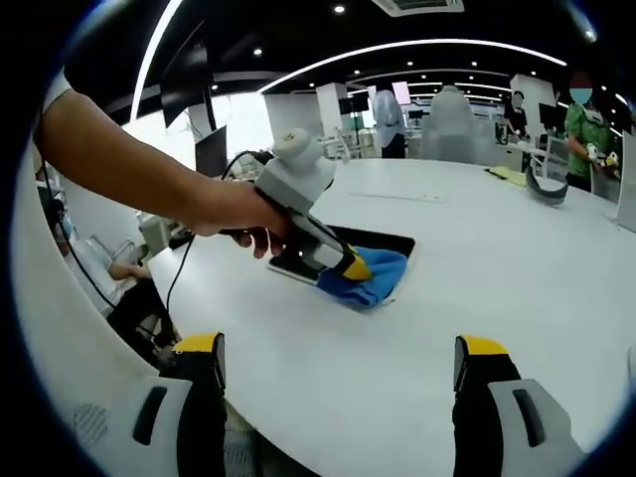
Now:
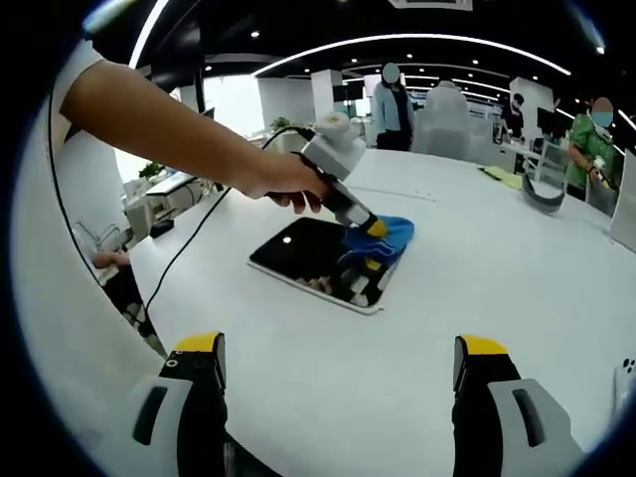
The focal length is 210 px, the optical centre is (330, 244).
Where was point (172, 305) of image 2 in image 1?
[187, 311]
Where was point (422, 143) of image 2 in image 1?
[430, 150]
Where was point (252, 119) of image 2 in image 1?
[261, 136]
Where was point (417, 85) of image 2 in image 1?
[421, 93]
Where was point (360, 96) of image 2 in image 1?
[366, 108]
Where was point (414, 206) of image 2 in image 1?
[422, 209]
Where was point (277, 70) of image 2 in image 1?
[283, 86]
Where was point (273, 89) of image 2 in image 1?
[280, 105]
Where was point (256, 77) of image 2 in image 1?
[263, 93]
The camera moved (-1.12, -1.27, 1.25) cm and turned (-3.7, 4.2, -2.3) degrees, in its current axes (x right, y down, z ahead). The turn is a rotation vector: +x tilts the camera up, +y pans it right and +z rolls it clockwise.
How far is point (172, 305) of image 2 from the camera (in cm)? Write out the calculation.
Same point in image 1: (187, 311)
Lens distortion: too large to triangulate
Estimated depth ≈ 25.9 cm
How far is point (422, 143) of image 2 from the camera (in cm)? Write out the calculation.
Same point in image 1: (430, 150)
Lens distortion: too large to triangulate
Estimated depth ≈ 98.5 cm
